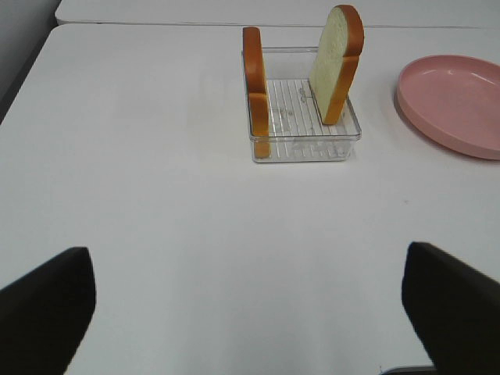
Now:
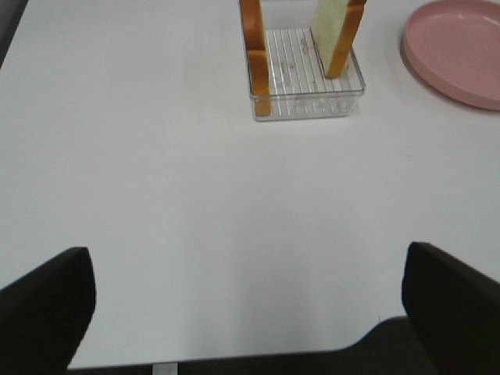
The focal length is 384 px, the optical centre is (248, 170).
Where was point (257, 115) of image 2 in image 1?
[256, 156]
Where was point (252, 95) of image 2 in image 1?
[252, 136]
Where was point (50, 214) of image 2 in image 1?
[43, 249]
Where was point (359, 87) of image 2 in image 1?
[355, 132]
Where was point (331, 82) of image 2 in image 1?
[328, 128]
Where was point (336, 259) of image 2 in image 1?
[335, 303]
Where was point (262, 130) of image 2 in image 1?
[261, 171]
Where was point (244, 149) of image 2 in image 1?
[243, 189]
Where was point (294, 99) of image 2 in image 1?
[293, 141]
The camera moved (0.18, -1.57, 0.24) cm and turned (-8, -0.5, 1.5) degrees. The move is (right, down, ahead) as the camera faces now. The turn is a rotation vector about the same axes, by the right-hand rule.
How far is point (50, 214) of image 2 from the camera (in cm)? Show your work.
Same point in image 1: (43, 249)
Lens distortion: small
Without the rotation = (43, 249) rotated by (8, 0.5, -1.5) degrees = (53, 199)
Disparity in y = 199 − 214 = -15 px
Pixels from centre = 199 − 170 = 29 px
Depth = (focal length × move down − pixels from centre × move ahead) / disparity = (384 × (-1.57) − 29 × 0.24) / (-15) = (-602.88 − 6.96) / (-15) = -609.84 / (-15) = 40.7 cm
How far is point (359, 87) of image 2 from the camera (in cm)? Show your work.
Same point in image 1: (355, 132)
Lens distortion: small
Without the rotation = (355, 132) rotated by (8, 0.5, -1.5) degrees = (360, 74)
Disparity in y = 74 − 87 = -13 px
Pixels from centre = 74 − 170 = -96 px
Depth = (focal length × move down − pixels from centre × move ahead) / disparity = (384 × (-1.57) − (-96) × 0.24) / (-13) = (-602.88 − (-23.04)) / (-13) = -579.84 / (-13) = 44.6 cm
